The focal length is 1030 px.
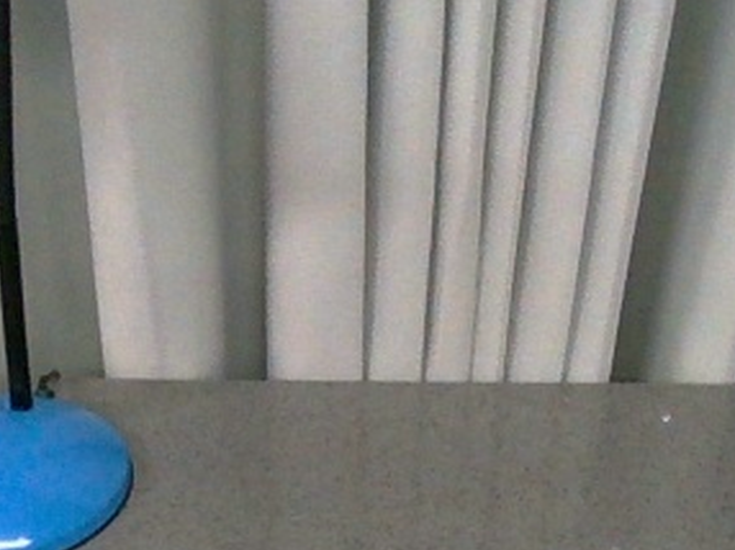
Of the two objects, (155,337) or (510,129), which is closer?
(510,129)

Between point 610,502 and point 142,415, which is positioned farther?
point 142,415

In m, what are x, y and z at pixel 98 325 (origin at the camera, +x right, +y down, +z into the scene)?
(-0.164, 0.031, 0.618)

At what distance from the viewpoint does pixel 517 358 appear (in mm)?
635

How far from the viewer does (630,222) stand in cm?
59.1

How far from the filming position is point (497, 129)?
56.1cm

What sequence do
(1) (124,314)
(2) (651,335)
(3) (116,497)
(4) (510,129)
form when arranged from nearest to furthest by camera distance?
1. (3) (116,497)
2. (4) (510,129)
3. (1) (124,314)
4. (2) (651,335)

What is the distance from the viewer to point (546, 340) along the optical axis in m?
0.627

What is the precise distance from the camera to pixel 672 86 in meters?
0.585

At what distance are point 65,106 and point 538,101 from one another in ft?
0.843

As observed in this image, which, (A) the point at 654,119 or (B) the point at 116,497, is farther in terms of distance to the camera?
(A) the point at 654,119

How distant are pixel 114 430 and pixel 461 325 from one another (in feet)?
0.700

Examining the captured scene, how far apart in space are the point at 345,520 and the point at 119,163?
22.9 cm

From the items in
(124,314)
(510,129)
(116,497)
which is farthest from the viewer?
(124,314)

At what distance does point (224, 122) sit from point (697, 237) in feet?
0.930

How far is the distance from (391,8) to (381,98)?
0.047m

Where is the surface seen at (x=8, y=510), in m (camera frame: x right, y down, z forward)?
(-0.171, 0.112, 0.471)

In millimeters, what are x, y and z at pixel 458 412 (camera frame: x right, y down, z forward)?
(53, 82, 602)

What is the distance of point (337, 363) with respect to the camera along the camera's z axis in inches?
24.77

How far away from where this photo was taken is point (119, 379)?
62.3cm

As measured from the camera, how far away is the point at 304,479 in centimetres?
53.6

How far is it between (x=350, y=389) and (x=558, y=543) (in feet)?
0.575

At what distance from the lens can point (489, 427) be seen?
1.933 feet
